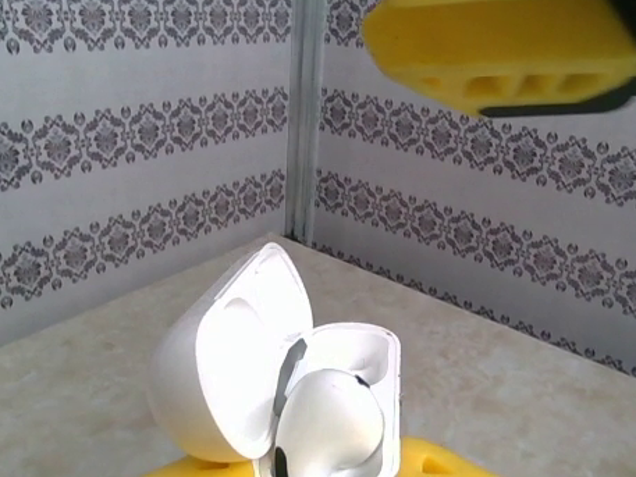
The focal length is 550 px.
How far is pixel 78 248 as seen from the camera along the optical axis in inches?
26.31

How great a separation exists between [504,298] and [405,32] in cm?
71.3

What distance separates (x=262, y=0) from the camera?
0.785 meters

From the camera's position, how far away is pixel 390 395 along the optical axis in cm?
8.9

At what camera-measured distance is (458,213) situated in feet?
2.599

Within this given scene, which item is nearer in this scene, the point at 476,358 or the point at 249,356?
the point at 249,356

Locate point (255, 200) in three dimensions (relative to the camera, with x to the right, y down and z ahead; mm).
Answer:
(-101, -60, 896)

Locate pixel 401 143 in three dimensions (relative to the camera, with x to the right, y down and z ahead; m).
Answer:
(0.124, -0.139, 0.821)

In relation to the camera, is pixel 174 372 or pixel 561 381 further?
pixel 561 381

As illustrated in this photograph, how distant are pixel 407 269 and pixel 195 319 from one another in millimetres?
817

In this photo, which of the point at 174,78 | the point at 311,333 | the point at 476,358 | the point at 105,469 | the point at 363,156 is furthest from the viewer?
the point at 363,156

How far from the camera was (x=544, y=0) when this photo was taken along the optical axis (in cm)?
12.7

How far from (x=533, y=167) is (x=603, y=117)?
100mm

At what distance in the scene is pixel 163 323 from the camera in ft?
2.187

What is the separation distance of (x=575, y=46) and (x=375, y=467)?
10.4cm

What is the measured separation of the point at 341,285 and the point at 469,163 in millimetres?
246

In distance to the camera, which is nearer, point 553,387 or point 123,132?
point 553,387

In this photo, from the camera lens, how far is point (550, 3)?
0.418ft

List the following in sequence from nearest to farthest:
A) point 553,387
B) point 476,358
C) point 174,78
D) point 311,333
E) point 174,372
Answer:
point 174,372 → point 311,333 → point 553,387 → point 476,358 → point 174,78

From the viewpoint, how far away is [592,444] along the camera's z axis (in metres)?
0.518

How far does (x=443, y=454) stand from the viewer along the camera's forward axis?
3.07 inches

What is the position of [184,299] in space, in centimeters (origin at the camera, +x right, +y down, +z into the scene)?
(-17.6, 8.1, 72.2)

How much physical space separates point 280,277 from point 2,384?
0.553 meters
